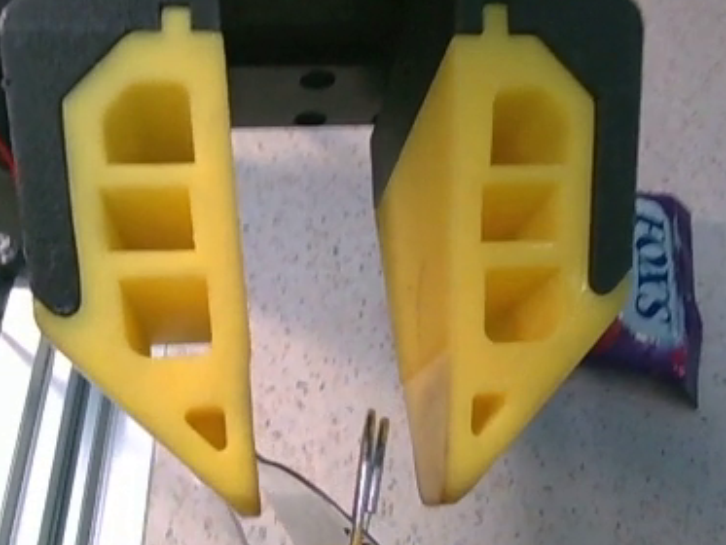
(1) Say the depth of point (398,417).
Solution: 0.375 meters
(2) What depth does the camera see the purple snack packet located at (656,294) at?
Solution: 0.401 meters
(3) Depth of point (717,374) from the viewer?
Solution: 0.411 meters
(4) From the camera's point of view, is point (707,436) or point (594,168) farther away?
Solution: point (707,436)
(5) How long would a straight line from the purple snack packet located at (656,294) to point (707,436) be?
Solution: 0.076 meters
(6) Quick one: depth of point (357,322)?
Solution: 0.405 meters
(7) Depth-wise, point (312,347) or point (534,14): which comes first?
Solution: point (534,14)
